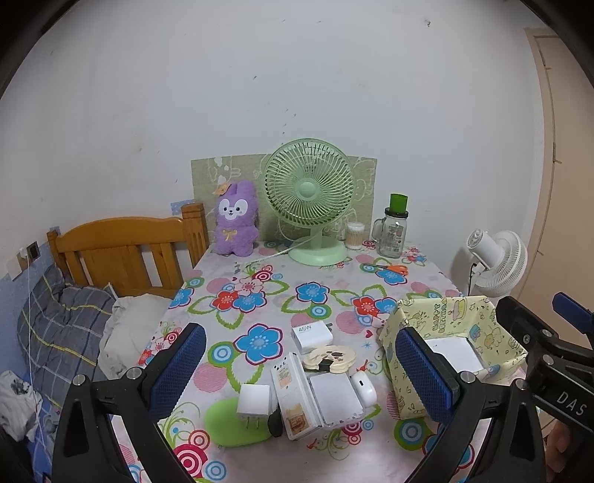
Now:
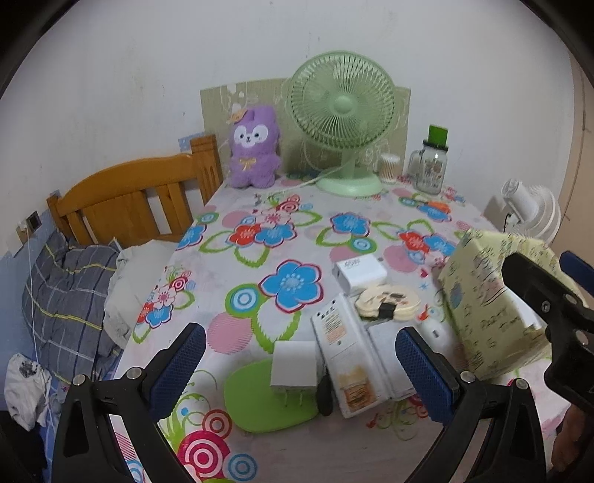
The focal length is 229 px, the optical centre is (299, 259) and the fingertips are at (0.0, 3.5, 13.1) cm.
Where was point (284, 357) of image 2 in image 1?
[247, 394]
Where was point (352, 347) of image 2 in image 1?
[294, 390]
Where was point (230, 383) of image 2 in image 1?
[209, 412]
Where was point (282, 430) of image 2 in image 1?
[245, 446]
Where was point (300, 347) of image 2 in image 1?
[259, 388]
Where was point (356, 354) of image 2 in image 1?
[297, 395]
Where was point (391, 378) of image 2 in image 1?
[322, 412]
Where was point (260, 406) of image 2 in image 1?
[229, 429]
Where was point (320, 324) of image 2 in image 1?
[276, 373]
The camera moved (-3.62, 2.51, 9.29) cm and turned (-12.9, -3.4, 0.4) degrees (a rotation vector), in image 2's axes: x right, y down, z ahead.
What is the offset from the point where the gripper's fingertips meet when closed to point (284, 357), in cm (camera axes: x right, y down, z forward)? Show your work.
Same point in image 1: (247, 394)
Lens distortion: too large to triangulate
Depth ≈ 19.1 cm
Right of the camera ≈ -1.3 cm
Down from the camera ≈ 8.7 cm
From the fingertips = (right, down, depth) - fingertips = (-1.3, 8.7, 19.1) - (0.0, 3.5, 13.1) = (-1.3, 5.2, 6.0) cm
Between the fingers? no
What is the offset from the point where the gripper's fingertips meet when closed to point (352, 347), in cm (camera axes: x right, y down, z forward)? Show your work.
Same point in image 1: (294, 390)
Lens distortion: too large to triangulate
Depth ≈ 19.1 cm
Right of the camera ≈ 4.7 cm
Down from the camera ≈ 7.8 cm
From the fingertips = (right, down, depth) - fingertips = (4.7, 7.8, 19.1) - (0.0, 3.5, 13.1) = (4.7, 4.3, 6.0) cm
Between the fingers? no
